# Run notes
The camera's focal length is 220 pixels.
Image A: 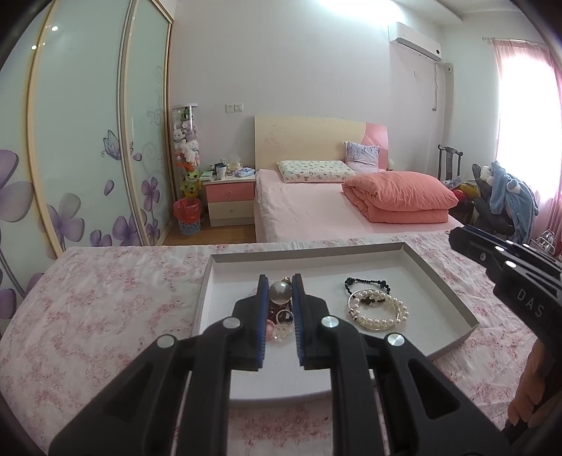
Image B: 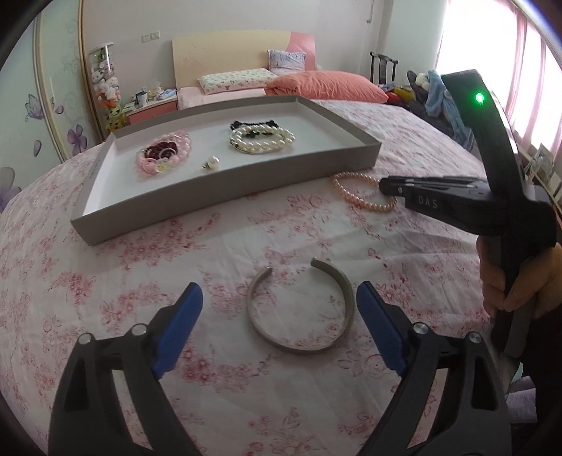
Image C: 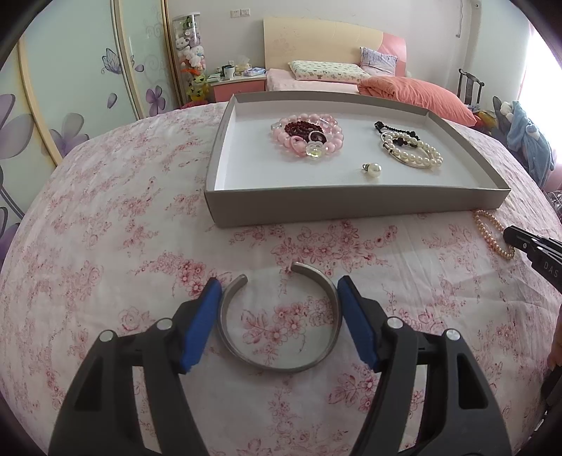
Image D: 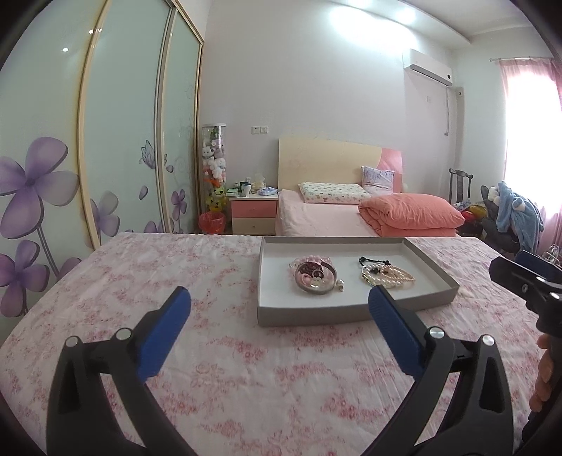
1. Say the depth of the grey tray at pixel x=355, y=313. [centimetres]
~24.8 centimetres.
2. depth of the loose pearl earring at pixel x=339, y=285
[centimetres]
~32.8 centimetres.
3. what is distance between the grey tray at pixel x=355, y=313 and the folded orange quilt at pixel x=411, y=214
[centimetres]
~118.7 centimetres.
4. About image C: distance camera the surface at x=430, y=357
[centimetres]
~5.6 centimetres.
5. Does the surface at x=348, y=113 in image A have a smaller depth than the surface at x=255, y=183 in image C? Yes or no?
No.
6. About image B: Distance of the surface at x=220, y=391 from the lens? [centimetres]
~9.1 centimetres.
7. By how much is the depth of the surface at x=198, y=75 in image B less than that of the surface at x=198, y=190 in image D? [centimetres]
74.9 centimetres.
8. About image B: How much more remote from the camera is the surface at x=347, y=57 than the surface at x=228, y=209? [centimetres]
~185.4 centimetres.
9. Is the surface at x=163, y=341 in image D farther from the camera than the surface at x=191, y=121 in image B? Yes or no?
No.
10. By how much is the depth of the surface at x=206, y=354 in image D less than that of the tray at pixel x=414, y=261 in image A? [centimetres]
10.6 centimetres.
